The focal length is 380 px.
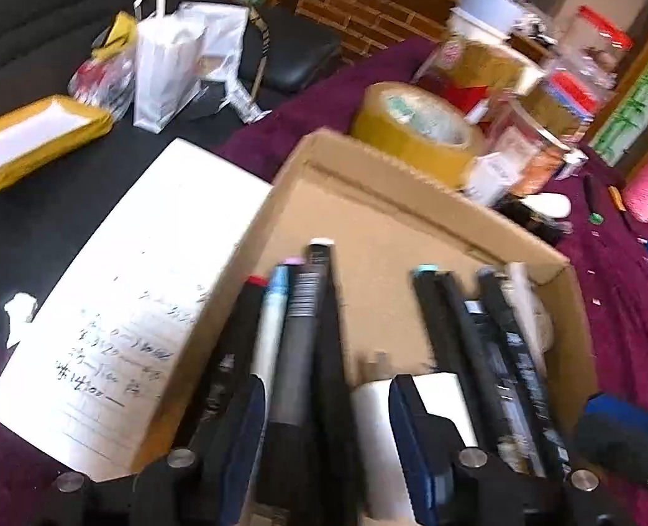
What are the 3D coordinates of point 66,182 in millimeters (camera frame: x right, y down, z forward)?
(-464, -153, 565)

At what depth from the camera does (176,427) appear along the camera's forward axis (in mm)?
124

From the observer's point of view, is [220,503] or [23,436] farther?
[23,436]

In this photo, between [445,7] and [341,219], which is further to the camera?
[445,7]

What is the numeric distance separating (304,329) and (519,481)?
4.25 inches

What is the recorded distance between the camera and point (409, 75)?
0.46 meters

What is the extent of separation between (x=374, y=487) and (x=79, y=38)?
41.50 inches

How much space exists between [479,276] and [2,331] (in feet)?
0.84

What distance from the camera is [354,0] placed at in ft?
3.44

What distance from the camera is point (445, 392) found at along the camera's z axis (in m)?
0.15

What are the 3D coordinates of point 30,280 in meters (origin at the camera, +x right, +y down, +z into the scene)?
(-0.435, 0.019, 0.441)

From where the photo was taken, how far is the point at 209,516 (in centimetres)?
6.2

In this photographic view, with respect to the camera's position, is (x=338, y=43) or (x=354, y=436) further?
(x=338, y=43)

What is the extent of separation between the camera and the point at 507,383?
6.81 inches

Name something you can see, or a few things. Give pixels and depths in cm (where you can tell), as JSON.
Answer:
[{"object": "shallow cardboard box", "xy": [571, 275], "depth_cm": 22.9}, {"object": "brown tape roll", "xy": [416, 128]}, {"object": "written sheet", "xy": [130, 319], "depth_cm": 15.5}]

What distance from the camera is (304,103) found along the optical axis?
1.067 ft

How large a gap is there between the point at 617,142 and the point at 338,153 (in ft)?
4.88

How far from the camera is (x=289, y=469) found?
122 millimetres
